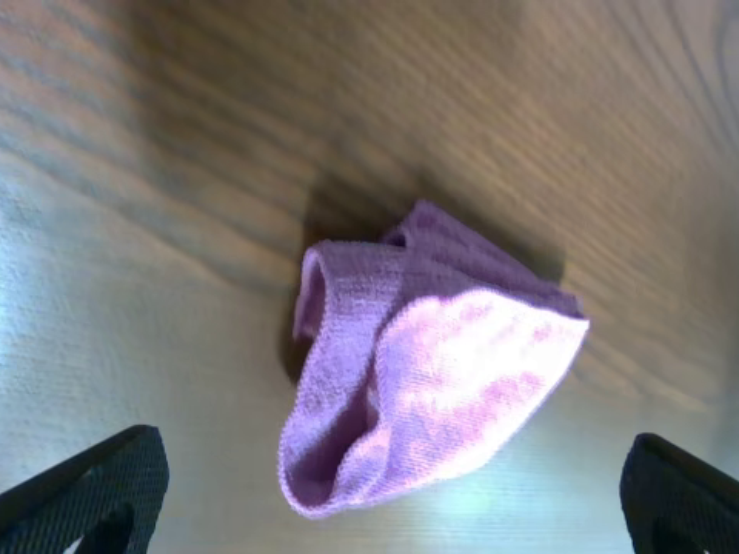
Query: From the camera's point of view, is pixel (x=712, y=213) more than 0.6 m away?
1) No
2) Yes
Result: 1) No
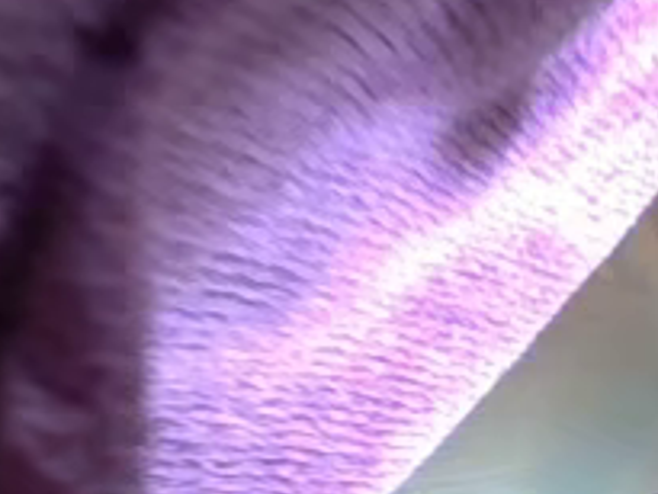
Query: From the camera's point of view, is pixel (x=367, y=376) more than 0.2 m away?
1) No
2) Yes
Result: 1) No
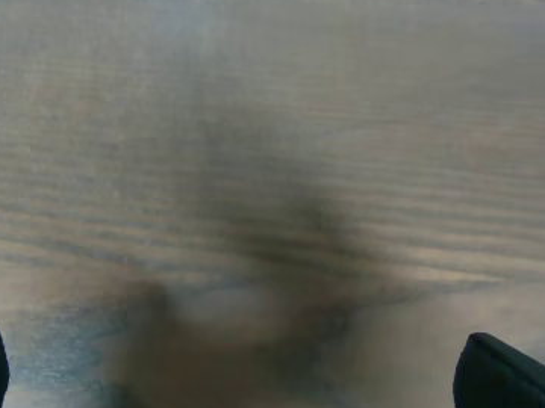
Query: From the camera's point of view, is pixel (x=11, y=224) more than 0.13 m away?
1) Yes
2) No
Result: 1) Yes
